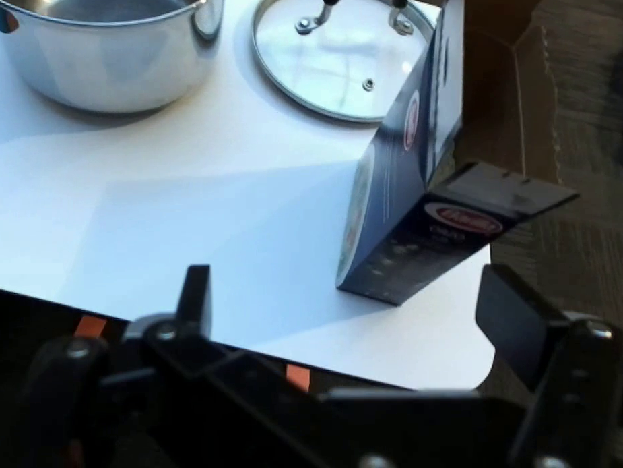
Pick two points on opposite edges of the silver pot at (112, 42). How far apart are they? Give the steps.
True size ≈ 14.0 cm
Opposite edges: (6, 47), (217, 47)
Size in pixels = 217 − 6 = 211 px
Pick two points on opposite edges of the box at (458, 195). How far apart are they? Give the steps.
True size ≈ 15.9 cm
Opposite edges: (404, 301), (543, 32)
Size in pixels = √((543 − 404)² + (301 − 32)²) = 303 px
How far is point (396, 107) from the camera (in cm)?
29.1
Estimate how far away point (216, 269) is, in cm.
32.3
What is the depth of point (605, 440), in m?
0.074
